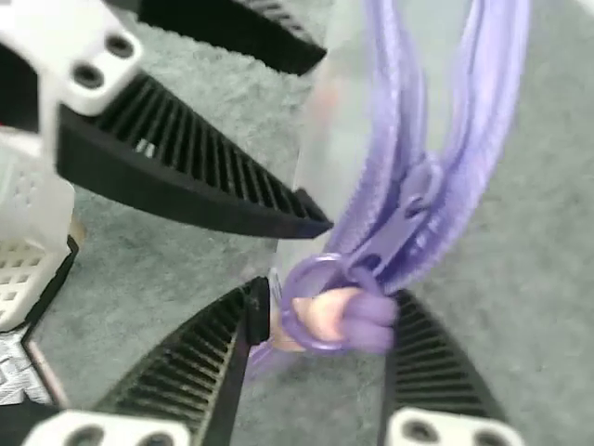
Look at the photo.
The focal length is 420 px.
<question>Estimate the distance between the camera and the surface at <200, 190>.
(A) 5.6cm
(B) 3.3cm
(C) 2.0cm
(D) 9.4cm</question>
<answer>(D) 9.4cm</answer>
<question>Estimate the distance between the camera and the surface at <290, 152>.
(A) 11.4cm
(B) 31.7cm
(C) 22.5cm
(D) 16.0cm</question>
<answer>(B) 31.7cm</answer>
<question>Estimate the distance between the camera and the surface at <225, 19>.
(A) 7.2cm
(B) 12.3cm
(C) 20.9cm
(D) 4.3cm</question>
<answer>(B) 12.3cm</answer>
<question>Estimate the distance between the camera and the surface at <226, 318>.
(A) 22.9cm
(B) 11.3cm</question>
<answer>(B) 11.3cm</answer>
